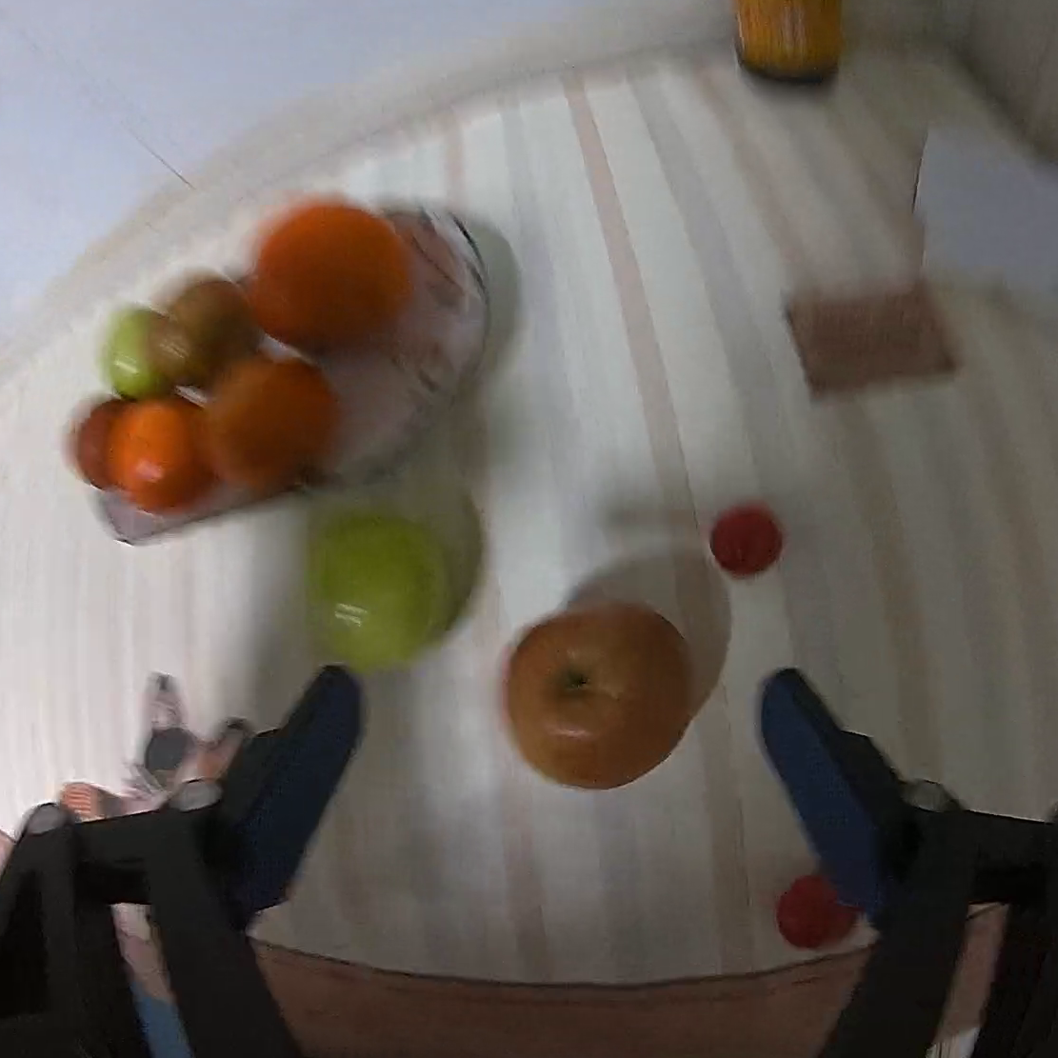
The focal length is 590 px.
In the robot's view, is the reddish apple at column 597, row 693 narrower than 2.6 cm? No
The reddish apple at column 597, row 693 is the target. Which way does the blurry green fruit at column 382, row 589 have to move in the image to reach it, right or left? Right
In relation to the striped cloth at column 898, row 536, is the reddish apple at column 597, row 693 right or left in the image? Left
